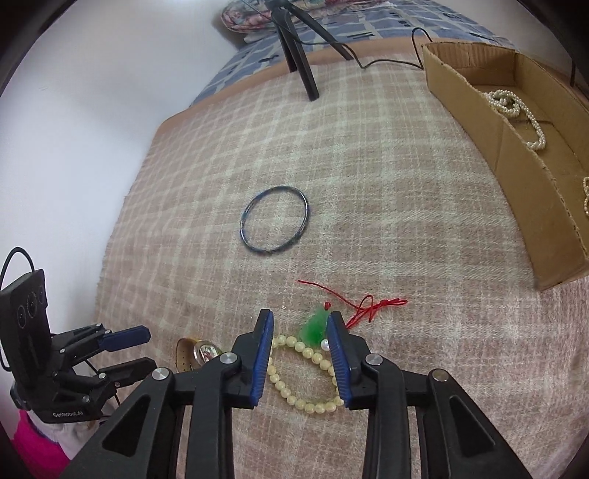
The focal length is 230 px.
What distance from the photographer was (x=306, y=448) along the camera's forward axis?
12.3 centimetres

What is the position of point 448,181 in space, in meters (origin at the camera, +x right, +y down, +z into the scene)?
(0.121, -0.059, 0.143)

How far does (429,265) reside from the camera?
134 millimetres

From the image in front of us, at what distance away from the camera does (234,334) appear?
0.182m

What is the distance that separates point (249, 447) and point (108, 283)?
0.416 metres

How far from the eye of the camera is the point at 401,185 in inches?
6.34

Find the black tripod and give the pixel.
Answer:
(298, 47)

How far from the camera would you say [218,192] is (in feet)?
0.851

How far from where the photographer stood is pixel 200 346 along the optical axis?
0.565 feet

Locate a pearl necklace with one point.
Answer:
[515, 110]

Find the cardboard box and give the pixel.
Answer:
(515, 176)

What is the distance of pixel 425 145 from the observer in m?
0.161

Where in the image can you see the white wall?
(92, 110)

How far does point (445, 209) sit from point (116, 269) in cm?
50.6

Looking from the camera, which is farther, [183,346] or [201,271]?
[201,271]

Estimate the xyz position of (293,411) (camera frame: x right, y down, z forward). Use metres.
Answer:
(-0.002, 0.114, 0.139)

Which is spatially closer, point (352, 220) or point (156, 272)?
point (352, 220)

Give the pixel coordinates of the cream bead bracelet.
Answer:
(306, 383)

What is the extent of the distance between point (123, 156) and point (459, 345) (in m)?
0.713

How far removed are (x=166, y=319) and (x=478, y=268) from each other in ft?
0.995

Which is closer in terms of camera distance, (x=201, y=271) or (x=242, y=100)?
(x=201, y=271)

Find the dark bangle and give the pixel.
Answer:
(274,219)

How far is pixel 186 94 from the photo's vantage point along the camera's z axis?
0.563 m
